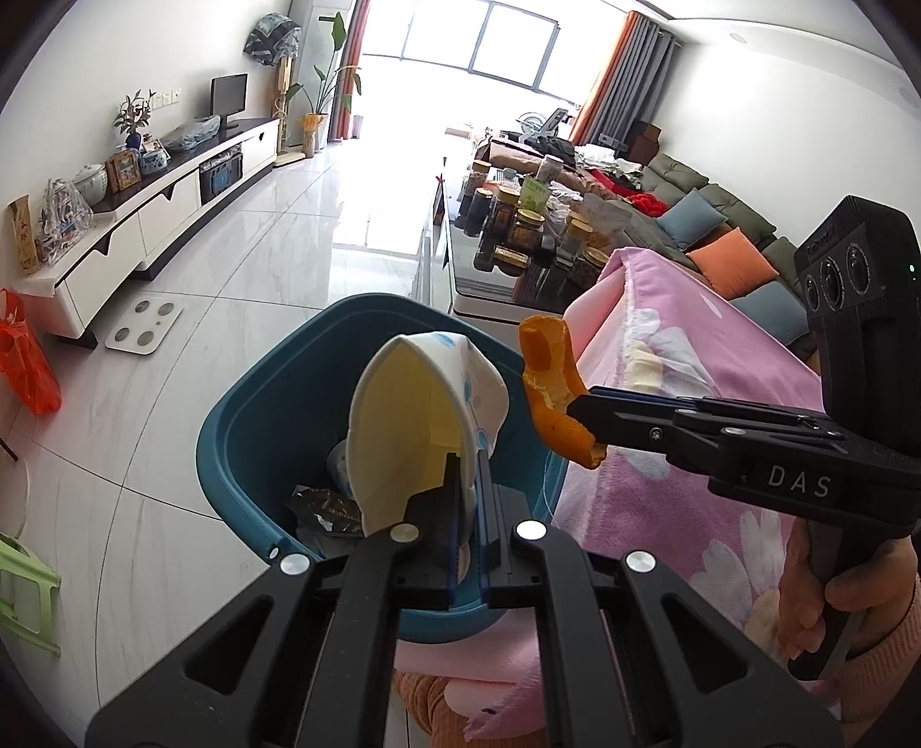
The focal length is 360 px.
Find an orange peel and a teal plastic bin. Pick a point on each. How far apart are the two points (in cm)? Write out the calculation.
Orange peel: at (551, 377), depth ≈ 14.9 cm
Teal plastic bin: at (270, 435), depth ≈ 21.2 cm
Difference in the image plane ≈ 17.4 cm
Depth difference = 21.2 - 14.9 = 6.3 cm
Straight-line distance = sqrt(difference in the image plane^2 + depth difference^2) = sqrt(17.4^2 + 6.3^2) = 18.5 cm
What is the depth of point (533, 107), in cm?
369.7
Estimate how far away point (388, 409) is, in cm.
11.4
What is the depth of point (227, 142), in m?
1.276
